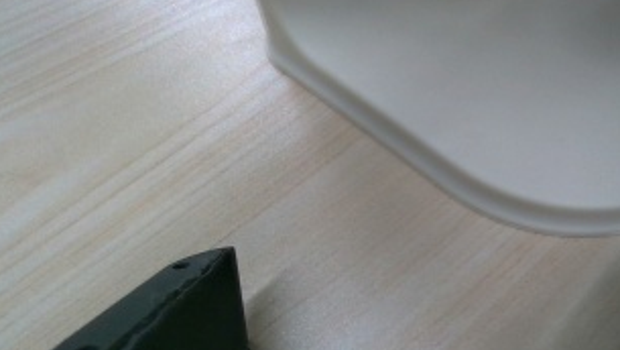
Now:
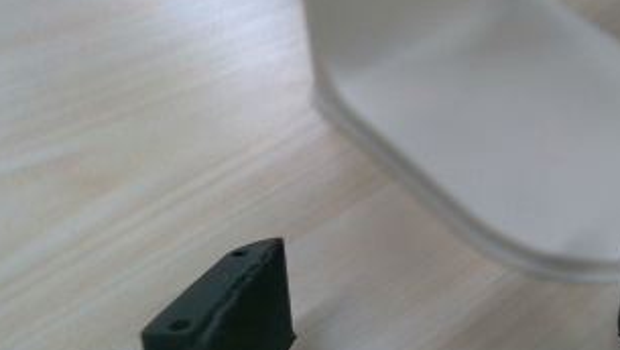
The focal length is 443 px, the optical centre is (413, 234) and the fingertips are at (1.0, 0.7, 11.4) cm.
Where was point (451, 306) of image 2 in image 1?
[442, 271]
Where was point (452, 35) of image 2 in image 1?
out of view
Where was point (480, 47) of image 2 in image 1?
out of view
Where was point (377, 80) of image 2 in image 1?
[334, 24]
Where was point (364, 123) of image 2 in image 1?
[326, 74]
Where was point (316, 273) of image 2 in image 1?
[285, 251]
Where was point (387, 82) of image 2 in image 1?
[346, 23]
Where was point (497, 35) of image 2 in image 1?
out of view
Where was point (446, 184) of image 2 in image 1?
[424, 133]
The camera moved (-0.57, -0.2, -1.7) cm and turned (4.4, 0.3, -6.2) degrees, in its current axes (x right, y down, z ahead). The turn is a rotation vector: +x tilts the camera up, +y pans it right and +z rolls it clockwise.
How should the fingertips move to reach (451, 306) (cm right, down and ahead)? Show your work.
Match in image 1: (442, 271)
Lens distortion: small
Without the rotation = (442, 271) rotated by (-4.4, -0.3, 6.2) degrees = (434, 308)
Disparity in x = 434 - 451 = -17 px
Pixels from centre = 434 - 413 = 21 px
Depth = (focal length * move right - pixels from centre * move ahead) / disparity = (443 * (-0.57) - 21 * (-1.7)) / (-17) = (-252.51 - (-35.7)) / (-17) = -216.81 / (-17) = 12.8 cm
Right of the camera = (x - centre x) * depth / focal length = (451 - 413) * 12.8 / 443 = 1.1 cm
Down from the camera = (y - centre y) * depth / focal length = (306 - 234) * 12.8 / 443 = 2.1 cm
Offset = (right, down, depth) - fingertips = (1.1, 2.1, 12.8) - (1.0, 0.7, 11.4) = (0.1, 1.4, 1.4) cm
Would the fingertips close on that exact spot? maybe
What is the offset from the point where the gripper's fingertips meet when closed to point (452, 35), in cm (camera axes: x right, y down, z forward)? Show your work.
Match in image 1: out of view, so can't triangulate
Depth ≈ 17.5 cm
Right of the camera = (x - centre x) * depth / focal length = (452 - 413) * 17.5 / 443 = 1.5 cm
Down from the camera = (y - centre y) * depth / focal length = (35 - 234) * 17.5 / 443 = -7.9 cm
Offset = (right, down, depth) - fingertips = (1.5, -7.9, 17.5) - (1.0, 0.7, 11.4) = (0.5, -8.6, 6.1) cm
Would the fingertips close on that exact spot? no
